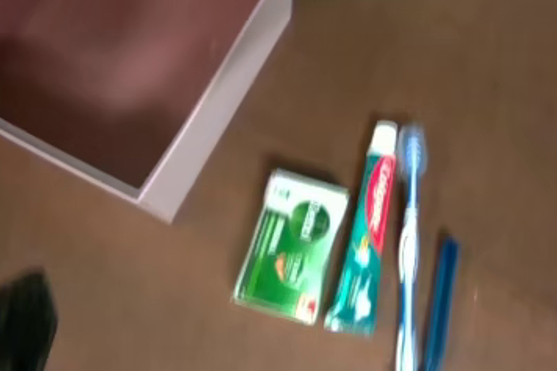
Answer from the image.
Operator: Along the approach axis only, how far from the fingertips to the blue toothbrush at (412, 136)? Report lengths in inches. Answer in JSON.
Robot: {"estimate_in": 10}
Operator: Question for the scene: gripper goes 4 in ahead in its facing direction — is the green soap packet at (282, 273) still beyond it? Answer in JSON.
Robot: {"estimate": true}
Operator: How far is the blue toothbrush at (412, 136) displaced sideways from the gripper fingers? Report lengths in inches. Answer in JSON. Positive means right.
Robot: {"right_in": 3}
